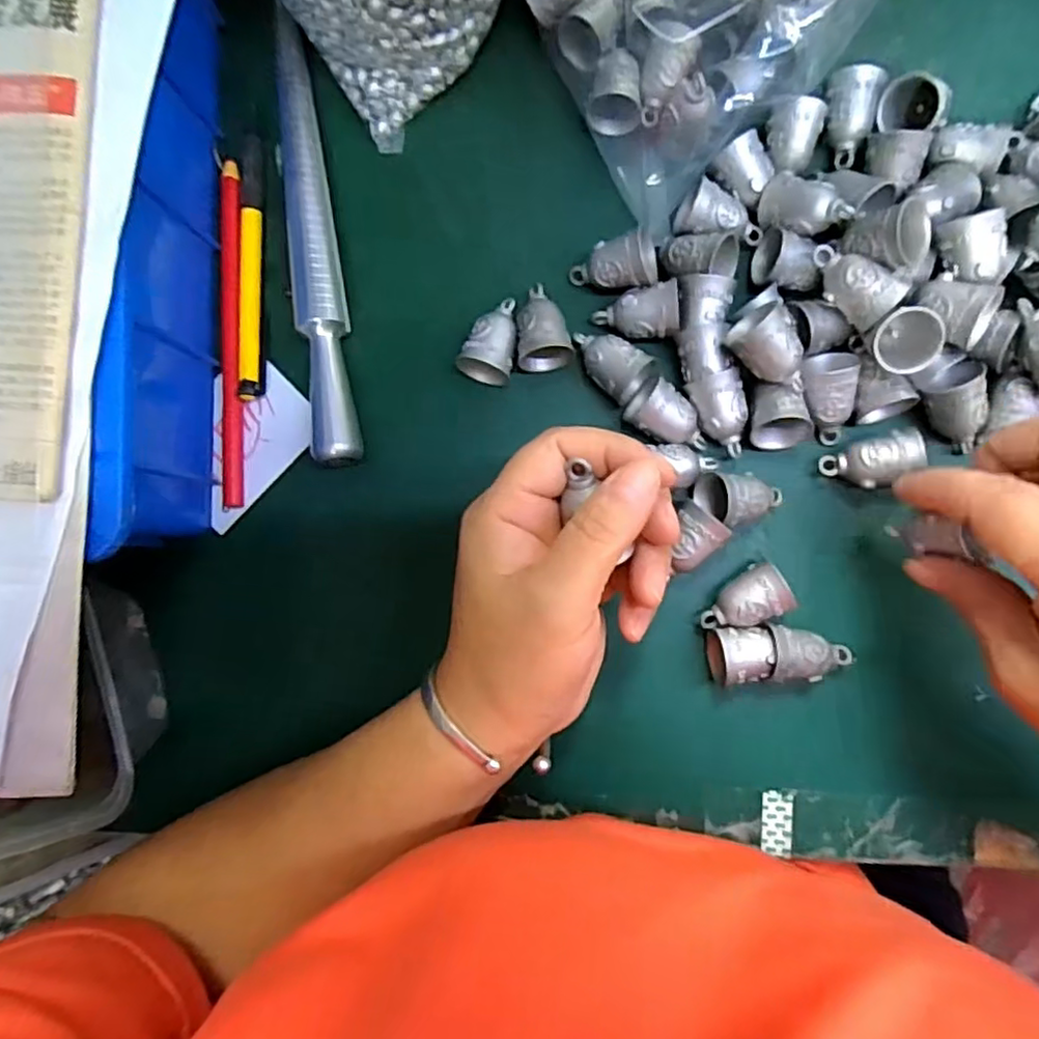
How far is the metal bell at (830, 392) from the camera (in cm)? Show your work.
Edges: (838, 351), (826, 445)
True span parallel to the image plane ≈ 4.1 cm
Apparent span = √((838 − 826)² + (445 − 351)²) = 95 px
Focal length ≈ 660 px
Distance from the camera = focal length × true span ÷ apparent span = 660 × 4.1 ÷ 95 = 28.5 cm
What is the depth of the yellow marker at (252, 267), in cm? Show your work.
Edges: (252, 136), (251, 399)
True span parallel to the image plane ≈ 12.3 cm
Apparent span = √((252 − 251)² + (399 − 136)²) = 263 px
Distance from the camera = focal length × true span ÷ apparent span = 660 × 12.3 ÷ 263 = 30.9 cm
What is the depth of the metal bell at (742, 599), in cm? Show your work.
Edges: (702, 628), (784, 577)
True span parallel to the image plane ≈ 4.1 cm
Apparent span = √((784 − 702)² + (628 − 577)²) = 97 px
Distance from the camera = focal length × true span ÷ apparent span = 660 × 4.1 ÷ 97 = 27.9 cm
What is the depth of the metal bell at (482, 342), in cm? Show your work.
Edges: (509, 298), (482, 384)
True span parallel to the image plane ≈ 4.0 cm
Apparent span = √((509 − 482)² + (384 − 298)²) = 90 px
Distance from the camera = focal length × true span ÷ apparent span = 660 × 4.0 ÷ 90 = 29.3 cm
